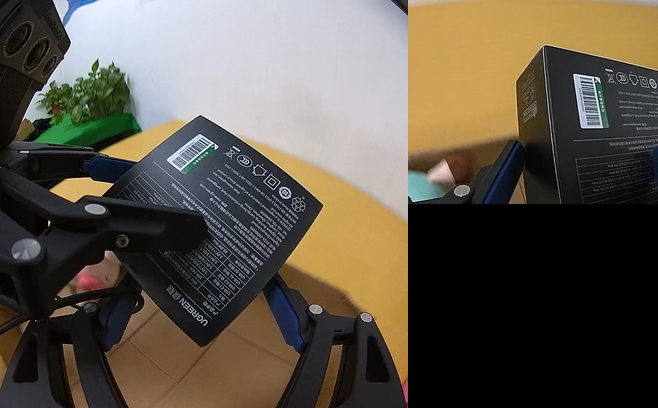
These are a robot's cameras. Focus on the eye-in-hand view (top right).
From the camera, how far is point x=534, y=126 (centimetres)? Round it. Answer in JSON.
=> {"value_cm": 11}
Which is the far one, point x=497, y=83 or point x=554, y=173? Answer in JSON.
=> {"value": "point x=497, y=83"}
Which is nearer to us in this shot, point x=558, y=193 or point x=643, y=120? Answer in JSON.
=> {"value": "point x=558, y=193"}
